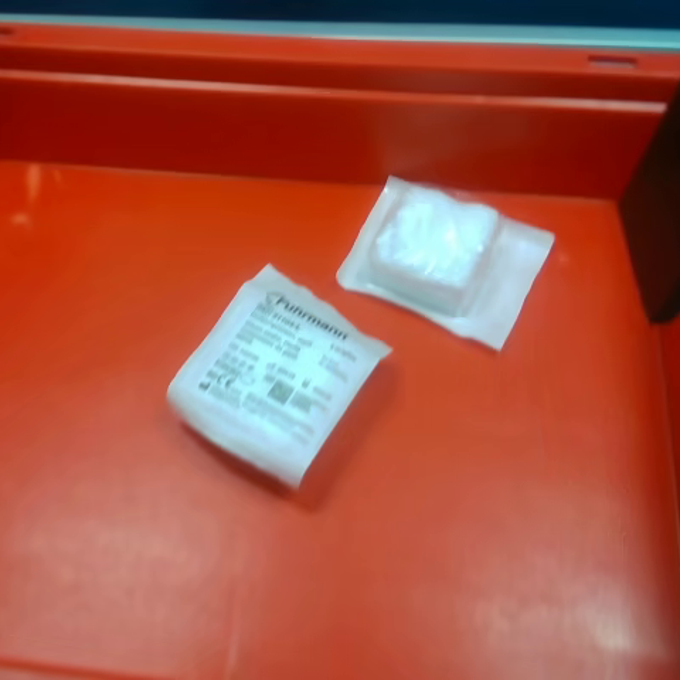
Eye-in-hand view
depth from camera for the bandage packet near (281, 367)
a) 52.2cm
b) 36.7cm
b
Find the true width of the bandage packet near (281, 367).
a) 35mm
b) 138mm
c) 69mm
c
